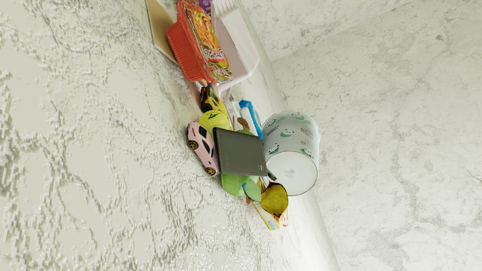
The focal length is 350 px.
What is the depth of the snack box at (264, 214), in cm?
98.1
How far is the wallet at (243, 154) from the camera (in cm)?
69.9
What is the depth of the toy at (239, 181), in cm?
80.4
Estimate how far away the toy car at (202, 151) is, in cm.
67.1
